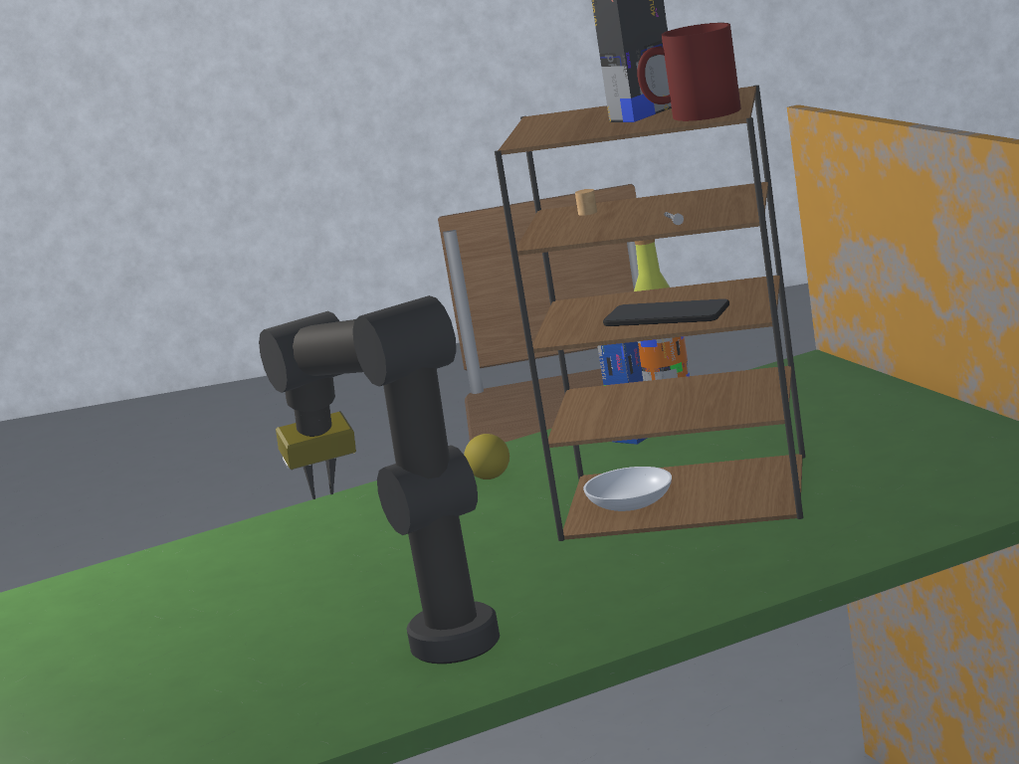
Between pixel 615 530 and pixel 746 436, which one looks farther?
pixel 746 436

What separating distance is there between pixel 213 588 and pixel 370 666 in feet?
1.31

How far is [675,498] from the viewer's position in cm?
274.0

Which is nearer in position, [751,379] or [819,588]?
[819,588]

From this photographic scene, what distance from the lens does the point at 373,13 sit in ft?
20.23

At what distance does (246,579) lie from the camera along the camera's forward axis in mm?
2726

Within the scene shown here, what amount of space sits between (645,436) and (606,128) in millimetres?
398

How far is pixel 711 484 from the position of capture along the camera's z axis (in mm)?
2768

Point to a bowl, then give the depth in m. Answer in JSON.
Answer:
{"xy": [628, 487], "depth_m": 2.787}

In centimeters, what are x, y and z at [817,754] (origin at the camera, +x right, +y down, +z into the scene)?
(54.1, 65.4, 354.9)

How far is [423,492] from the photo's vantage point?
2.31m

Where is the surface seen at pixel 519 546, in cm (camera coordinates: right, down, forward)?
(1.4, 21.8, 268.0)

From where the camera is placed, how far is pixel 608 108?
2.58 meters

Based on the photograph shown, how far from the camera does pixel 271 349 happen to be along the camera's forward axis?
2.53m

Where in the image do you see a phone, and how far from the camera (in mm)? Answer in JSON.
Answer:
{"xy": [667, 312], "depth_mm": 2630}

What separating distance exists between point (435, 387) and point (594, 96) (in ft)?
13.45

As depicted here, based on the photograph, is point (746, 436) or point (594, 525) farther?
point (746, 436)

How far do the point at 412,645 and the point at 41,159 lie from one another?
4.19 metres

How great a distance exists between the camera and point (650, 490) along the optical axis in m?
2.77
